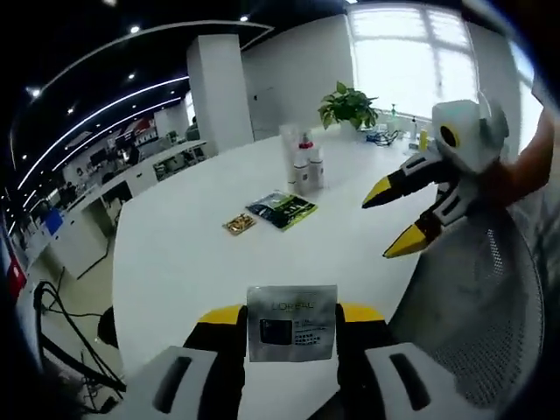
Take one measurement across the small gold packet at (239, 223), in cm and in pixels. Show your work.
Actual size ≈ 5.9 cm
Opposite edges: (229, 230), (251, 217)
Size in pixels = √((251 − 229)² + (230 − 217)²) = 26 px
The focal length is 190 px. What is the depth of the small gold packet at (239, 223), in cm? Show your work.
Depth = focal length × actual size ÷ size in pixels = 190 × 5.9 ÷ 26 = 43.1 cm
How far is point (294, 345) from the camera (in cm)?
8.8
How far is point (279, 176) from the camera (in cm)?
60.5
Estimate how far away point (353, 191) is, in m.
0.470
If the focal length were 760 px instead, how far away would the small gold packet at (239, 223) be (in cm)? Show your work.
Depth = focal length × actual size ÷ size in pixels = 760 × 5.9 ÷ 26 = 172.5 cm
